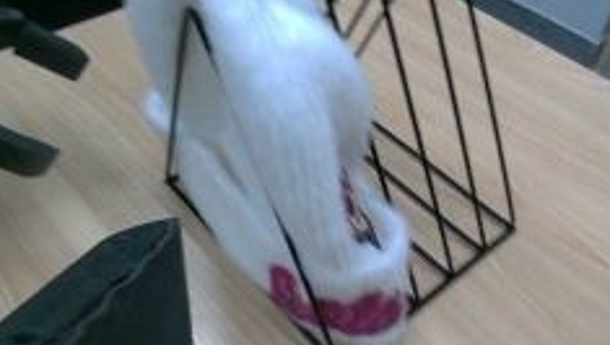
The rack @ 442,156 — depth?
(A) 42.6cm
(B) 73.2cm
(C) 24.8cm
A
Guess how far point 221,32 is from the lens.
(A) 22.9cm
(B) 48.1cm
A
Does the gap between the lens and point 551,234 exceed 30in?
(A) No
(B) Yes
A
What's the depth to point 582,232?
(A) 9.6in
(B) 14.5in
B
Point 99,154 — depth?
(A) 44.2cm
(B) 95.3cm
A
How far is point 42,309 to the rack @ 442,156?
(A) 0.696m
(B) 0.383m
B
